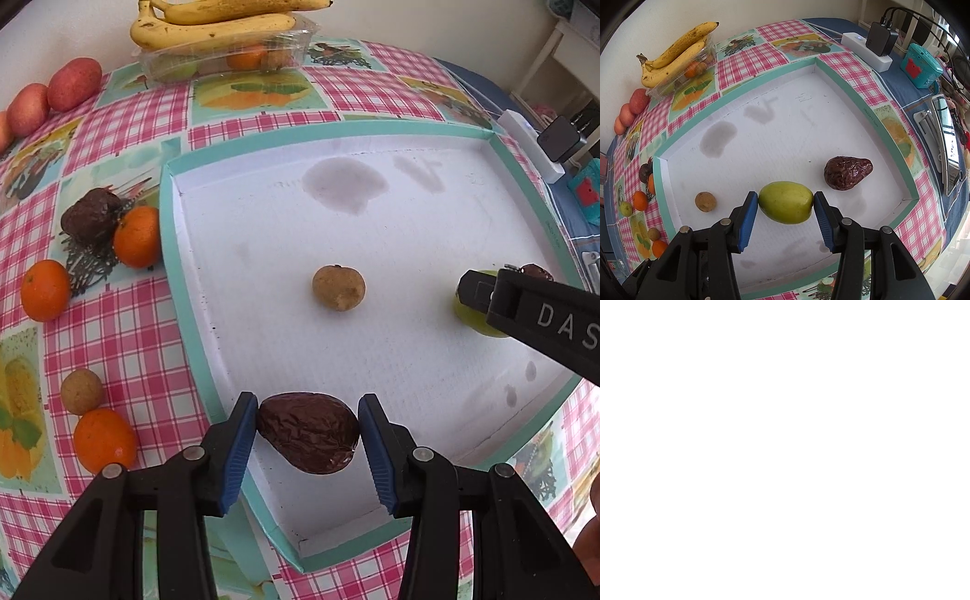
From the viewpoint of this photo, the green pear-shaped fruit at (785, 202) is 11 cm away.
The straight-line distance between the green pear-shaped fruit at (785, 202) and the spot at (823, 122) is 11 cm.
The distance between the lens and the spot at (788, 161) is 15 cm.
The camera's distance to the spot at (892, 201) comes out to 13 cm.
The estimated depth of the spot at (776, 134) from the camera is 16 cm.
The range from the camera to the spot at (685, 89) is 22 cm.
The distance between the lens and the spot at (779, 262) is 13 cm.
